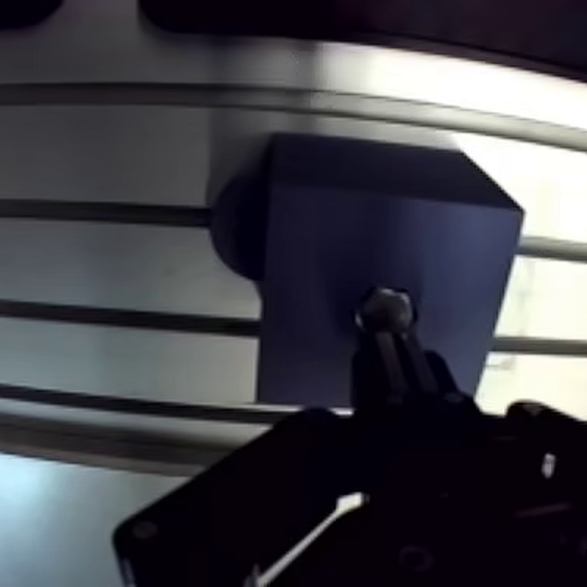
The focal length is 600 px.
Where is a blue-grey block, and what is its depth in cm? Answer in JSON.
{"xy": [392, 217], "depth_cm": 16.3}
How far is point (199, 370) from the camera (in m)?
0.27
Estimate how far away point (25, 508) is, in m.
0.31
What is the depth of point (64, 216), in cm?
24.0
